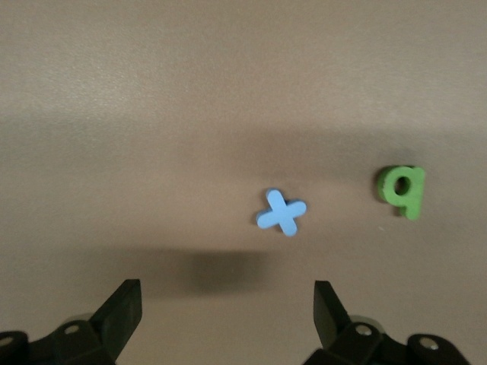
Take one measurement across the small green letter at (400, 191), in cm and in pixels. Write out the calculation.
Physical size ~ 2.6 cm
Endpoints: (378, 189), (422, 194)
Size in pixels = sqrt((422 - 378)**2 + (194 - 189)**2) = 44 px
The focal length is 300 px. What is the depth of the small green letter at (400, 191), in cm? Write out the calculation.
Depth = focal length * physical size / size in pixels = 300 * 2.6 / 44 = 17.7 cm
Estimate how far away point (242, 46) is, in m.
0.159
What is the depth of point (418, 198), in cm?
17.4
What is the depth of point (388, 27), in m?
0.160
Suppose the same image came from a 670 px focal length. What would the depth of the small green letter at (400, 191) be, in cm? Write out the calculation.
Depth = focal length * physical size / size in pixels = 670 * 2.6 / 44 = 39.6 cm
